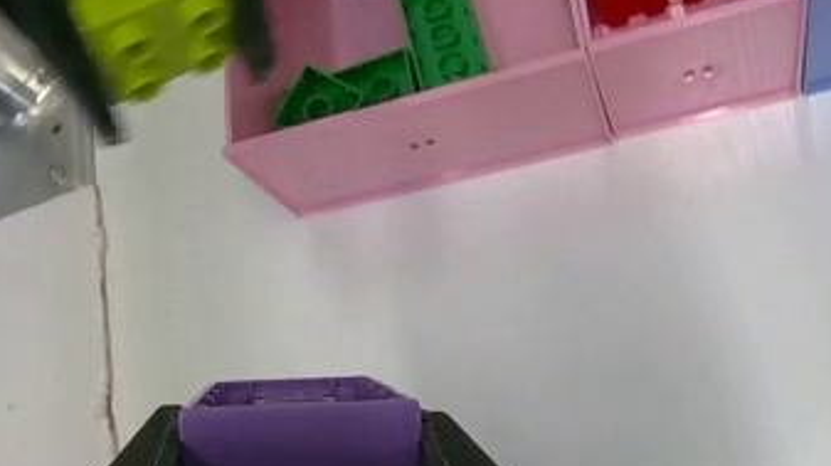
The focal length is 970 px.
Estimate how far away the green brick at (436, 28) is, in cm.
44.1
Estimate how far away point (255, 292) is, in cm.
46.0
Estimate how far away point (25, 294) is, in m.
0.511
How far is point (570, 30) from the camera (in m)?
0.432
